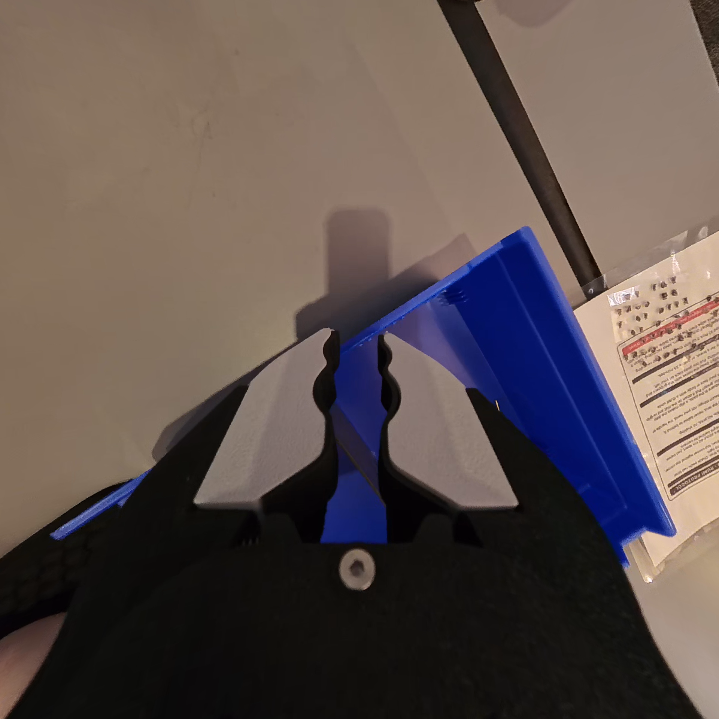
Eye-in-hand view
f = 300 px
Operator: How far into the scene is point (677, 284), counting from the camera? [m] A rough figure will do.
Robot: 0.27 metres
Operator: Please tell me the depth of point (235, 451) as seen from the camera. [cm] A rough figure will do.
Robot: 7 centimetres
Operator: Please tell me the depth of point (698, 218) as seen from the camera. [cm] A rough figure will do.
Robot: 27 centimetres
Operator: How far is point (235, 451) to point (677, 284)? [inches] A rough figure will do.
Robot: 15 inches
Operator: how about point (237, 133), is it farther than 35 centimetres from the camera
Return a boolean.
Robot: False
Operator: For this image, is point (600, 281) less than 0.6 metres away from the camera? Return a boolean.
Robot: True
